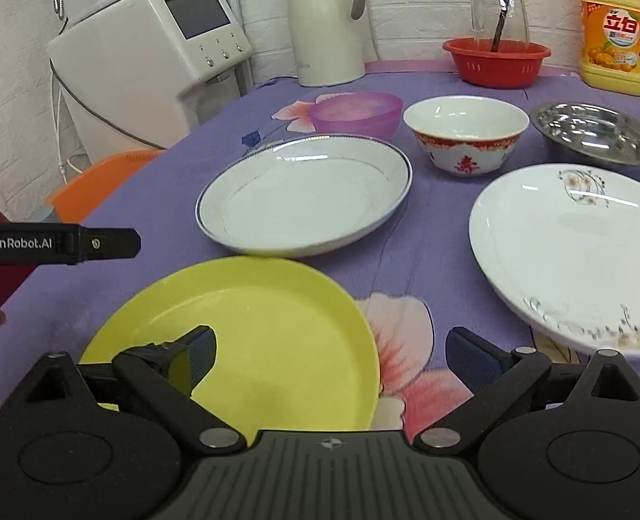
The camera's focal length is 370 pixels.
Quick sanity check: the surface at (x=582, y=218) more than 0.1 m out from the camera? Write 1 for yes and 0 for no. 1
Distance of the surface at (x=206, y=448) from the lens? That's 0.055 m.
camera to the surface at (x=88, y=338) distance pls 0.242 m.
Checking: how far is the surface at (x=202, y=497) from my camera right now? Estimated at 0.043 m.
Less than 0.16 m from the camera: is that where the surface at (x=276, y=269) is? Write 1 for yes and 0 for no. 0
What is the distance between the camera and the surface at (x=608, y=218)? I'd say 0.223 m.
